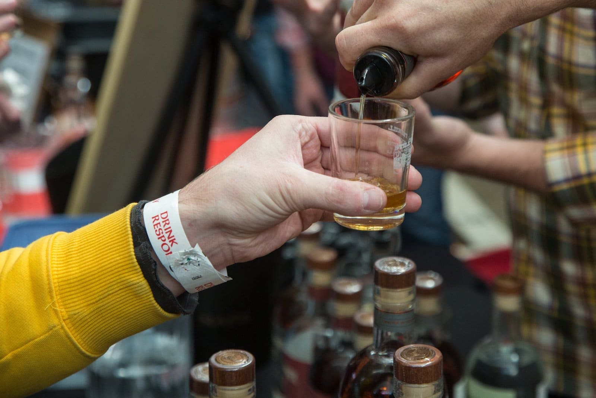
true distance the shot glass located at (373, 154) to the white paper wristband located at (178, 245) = 12.8 cm
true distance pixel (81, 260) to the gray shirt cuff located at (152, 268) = 4.7 cm
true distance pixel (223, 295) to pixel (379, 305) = 24.6 cm
